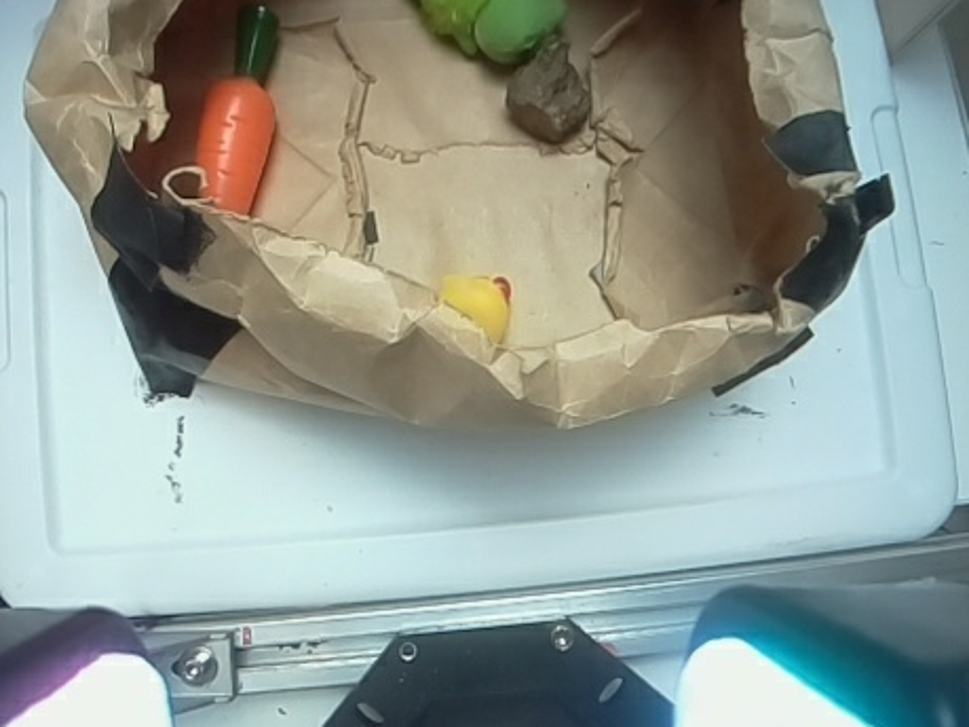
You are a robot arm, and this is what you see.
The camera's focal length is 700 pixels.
### How wide is the rock from the gripper's point of view?
A. 0.020 m
B. 0.011 m
C. 0.034 m
C

### Please tell me the depth of the rock as seen from the camera.
A. 0.132 m
B. 0.061 m
C. 0.612 m
D. 0.284 m
D

### Find the depth of the white board.
A. 0.294 m
B. 0.626 m
C. 1.329 m
A

### What's the length of the vector from the white board located at (461, 489) to the rock located at (549, 96)?
A. 0.167 m
B. 0.339 m
A

